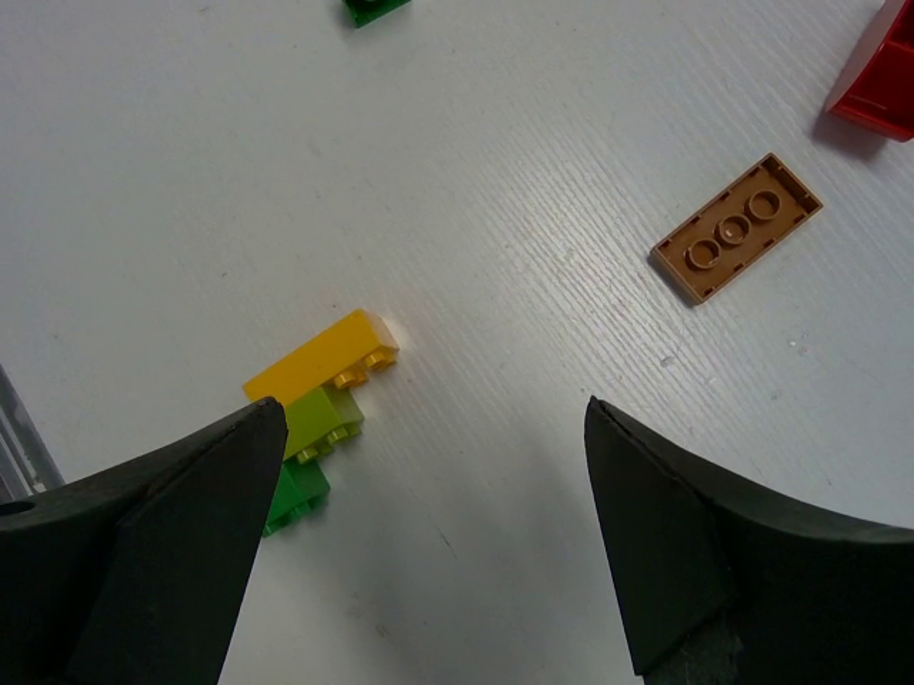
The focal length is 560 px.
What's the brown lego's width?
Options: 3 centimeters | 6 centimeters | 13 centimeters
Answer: 3 centimeters
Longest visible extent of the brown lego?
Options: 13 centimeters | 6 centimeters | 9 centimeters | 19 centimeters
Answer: 6 centimeters
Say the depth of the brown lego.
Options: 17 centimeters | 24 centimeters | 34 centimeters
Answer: 24 centimeters
